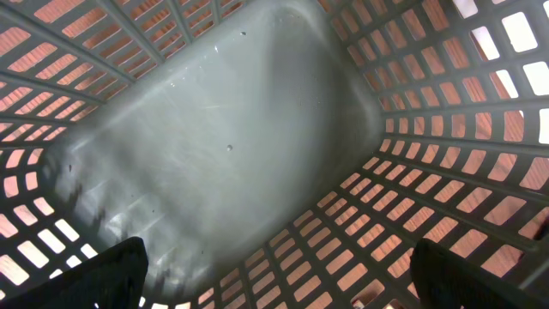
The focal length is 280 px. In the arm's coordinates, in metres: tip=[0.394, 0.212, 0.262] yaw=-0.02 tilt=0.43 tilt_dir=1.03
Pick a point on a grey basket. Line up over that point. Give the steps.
Grey basket: at (222, 147)
Where the gripper would land: (229, 164)
Gap right in the image ≈ -0.008 m
Gap up in the image ≈ 0.021 m
Image right, in the arm's axes = (cos(yaw), sin(yaw)) = (cos(-0.02), sin(-0.02)) = (1.000, -0.020)
Image up, in the arm's axes = (-sin(yaw), cos(yaw)) = (0.020, 1.000)
Move = gap right * image right + gap up * image up = -0.008 * (1.000, -0.020) + 0.021 * (0.020, 1.000) = (-0.008, 0.021) m
Target = tip + move = (0.394, 0.212) + (-0.008, 0.021) = (0.386, 0.233) m
Distance to move = sqrt((-0.008)^2 + 0.021^2) = 0.022 m
Lined up to begin with (within 0.02 m)? 0.022 >= 0.02, so no
